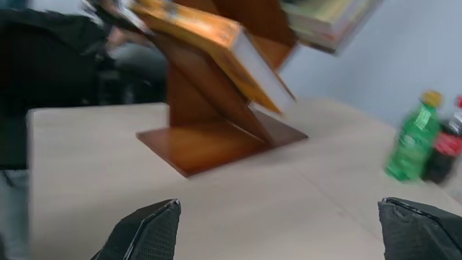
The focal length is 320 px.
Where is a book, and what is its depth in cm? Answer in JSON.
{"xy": [220, 35], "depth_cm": 34.7}
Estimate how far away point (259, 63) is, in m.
0.379
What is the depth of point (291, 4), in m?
0.482
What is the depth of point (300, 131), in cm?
66.8
